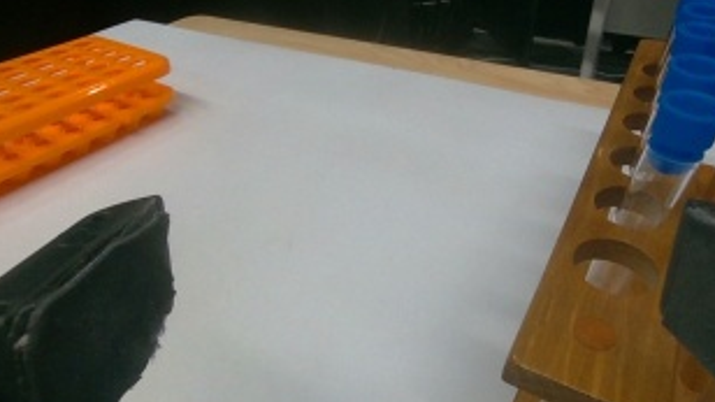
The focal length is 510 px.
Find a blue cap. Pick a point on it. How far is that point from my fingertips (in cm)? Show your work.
Where the fingertips would meet: at (403, 216), depth ~ 11.2 cm
Blue cap: at (690, 115), depth ~ 13.4 cm
Forward = object depth - fingertip depth = 13.4 - 11.2 = 2.2 cm
Right of the fingertips ~ 7.8 cm
Down from the fingertips ~ -2.6 cm
Total distance = sqrt(forward**2 + right**2 + down**2) = sqrt(2.2**2 + 7.8**2 + (-2.6)**2) = 8.5 cm
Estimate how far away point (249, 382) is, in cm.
21.5
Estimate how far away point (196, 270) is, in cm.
27.2
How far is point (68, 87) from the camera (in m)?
0.370
